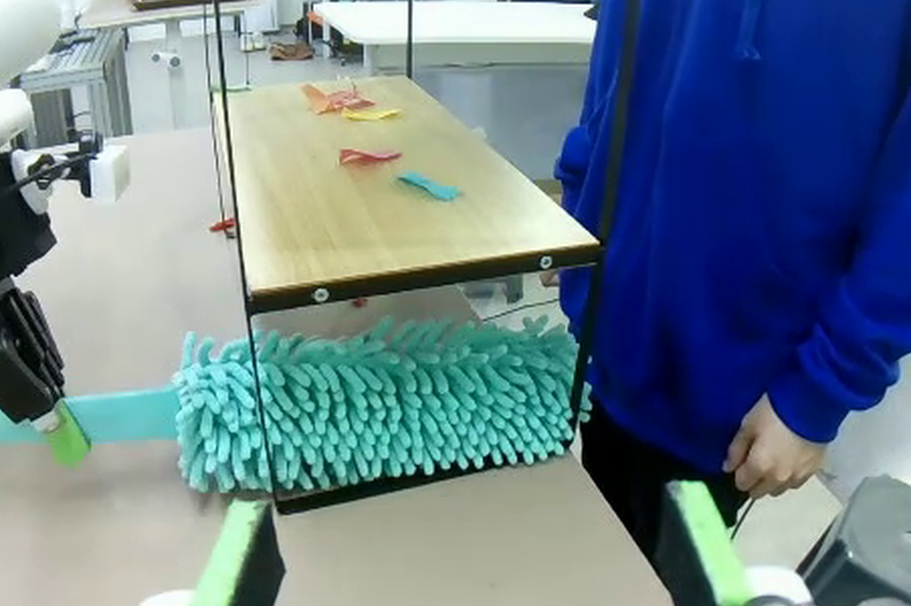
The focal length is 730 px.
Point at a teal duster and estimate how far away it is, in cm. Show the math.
Position in the image: (376, 400)
Edges: (265, 336), (277, 489)
Span in pixels = √((277 − 265)² + (489 − 336)²) = 153 px
Actual span ≈ 9.8 cm
Depth = focal length × actual span / span in pixels = 730 × 9.8 / 153 = 46.8 cm
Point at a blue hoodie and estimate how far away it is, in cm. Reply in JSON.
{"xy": [800, 102], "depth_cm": 41.3}
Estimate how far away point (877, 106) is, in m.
0.39
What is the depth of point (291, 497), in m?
0.44
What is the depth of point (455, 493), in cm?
46.2
